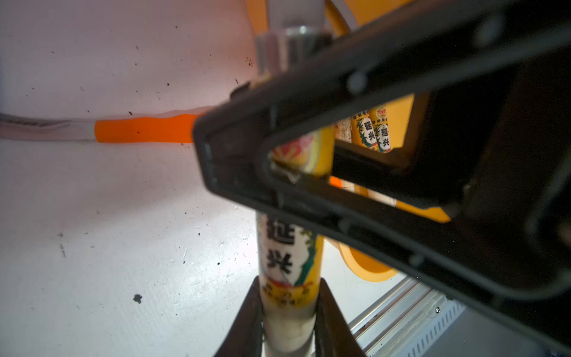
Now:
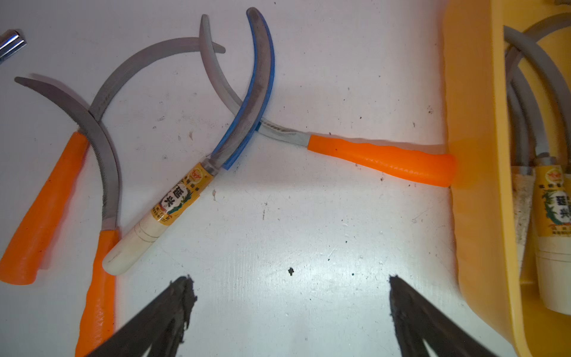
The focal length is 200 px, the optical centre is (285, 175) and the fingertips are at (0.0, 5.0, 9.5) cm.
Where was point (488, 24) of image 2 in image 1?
out of view
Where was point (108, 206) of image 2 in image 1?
out of view
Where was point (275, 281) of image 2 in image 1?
[120, 320]
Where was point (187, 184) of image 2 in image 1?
out of view
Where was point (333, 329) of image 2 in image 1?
[216, 327]
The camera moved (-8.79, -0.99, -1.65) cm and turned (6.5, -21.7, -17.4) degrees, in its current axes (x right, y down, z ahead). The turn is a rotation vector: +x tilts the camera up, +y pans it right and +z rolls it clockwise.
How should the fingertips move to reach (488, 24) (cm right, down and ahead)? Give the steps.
Match in image 1: out of view, so can't triangulate
Estimated depth ≈ 14.8 cm
Right of the camera ≈ 15.1 cm
Down from the camera ≈ -10.5 cm
Offset = (right, down, depth) - fingertips = (15.1, -10.5, 14.8) - (0.0, 5.0, 9.5) = (15.1, -15.5, 5.3) cm
Between the fingers? no
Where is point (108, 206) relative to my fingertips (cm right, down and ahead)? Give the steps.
Match in image 1: out of view, so can't triangulate
Estimated depth ≈ 20.4 cm
Right of the camera ≈ -18.2 cm
Down from the camera ≈ 3.0 cm
Offset = (right, down, depth) - fingertips = (-18.2, 3.0, 20.4) - (0.0, 5.0, 9.5) = (-18.2, -2.0, 10.9) cm
Between the fingers? no
